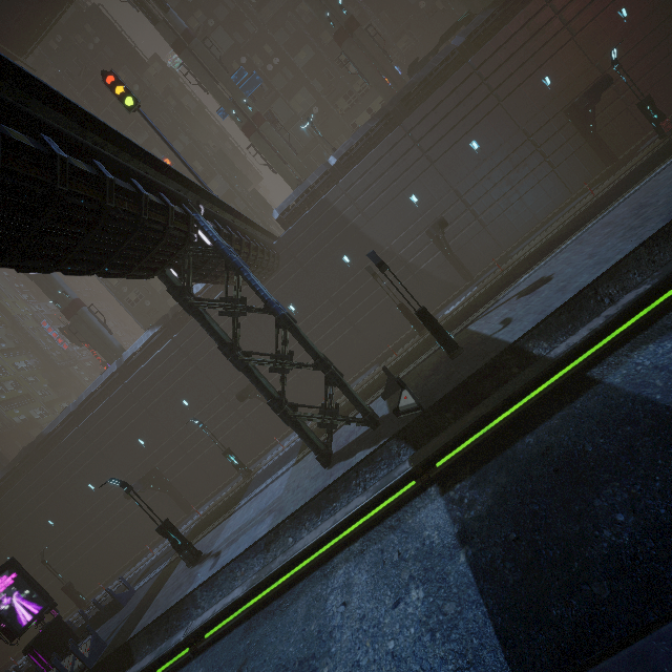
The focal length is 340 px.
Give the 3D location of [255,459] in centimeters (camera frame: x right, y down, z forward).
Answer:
(-650, 998, 2719)

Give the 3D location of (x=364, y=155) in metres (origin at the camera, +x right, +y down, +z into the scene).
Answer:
(2.17, -13.52, 25.23)

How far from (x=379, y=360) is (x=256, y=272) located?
10598mm

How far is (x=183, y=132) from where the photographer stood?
118ft

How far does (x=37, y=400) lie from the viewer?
180 ft

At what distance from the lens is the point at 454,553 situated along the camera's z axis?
7375 millimetres

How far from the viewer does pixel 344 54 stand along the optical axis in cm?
2808

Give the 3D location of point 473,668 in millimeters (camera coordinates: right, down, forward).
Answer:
(2173, 5270, 5328)

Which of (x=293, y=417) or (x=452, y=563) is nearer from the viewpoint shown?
(x=452, y=563)

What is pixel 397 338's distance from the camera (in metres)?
26.5

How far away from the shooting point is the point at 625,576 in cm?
491

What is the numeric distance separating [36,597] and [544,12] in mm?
46247

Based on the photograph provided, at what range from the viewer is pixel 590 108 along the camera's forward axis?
21625 mm

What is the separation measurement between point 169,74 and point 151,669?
58.6m

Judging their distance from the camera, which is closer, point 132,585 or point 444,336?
point 444,336

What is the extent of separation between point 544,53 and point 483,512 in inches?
1175

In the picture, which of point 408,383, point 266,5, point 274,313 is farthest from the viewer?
point 266,5

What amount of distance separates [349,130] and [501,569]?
3853cm

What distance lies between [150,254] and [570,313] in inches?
545

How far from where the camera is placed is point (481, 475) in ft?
28.9

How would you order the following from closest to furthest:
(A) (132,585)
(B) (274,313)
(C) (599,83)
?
(B) (274,313) < (C) (599,83) < (A) (132,585)

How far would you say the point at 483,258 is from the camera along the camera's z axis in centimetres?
2506

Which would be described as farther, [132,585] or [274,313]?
[132,585]
